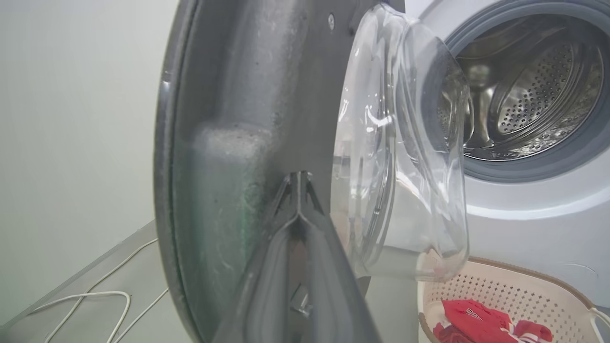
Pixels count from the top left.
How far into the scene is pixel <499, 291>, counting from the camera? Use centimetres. 51.1 centimetres
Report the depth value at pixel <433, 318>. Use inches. 20.3 inches
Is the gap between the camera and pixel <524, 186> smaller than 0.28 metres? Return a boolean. False
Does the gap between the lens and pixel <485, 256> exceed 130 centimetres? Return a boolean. False
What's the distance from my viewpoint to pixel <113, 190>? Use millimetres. 875 millimetres
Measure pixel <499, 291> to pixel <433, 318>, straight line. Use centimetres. 16.2 centimetres
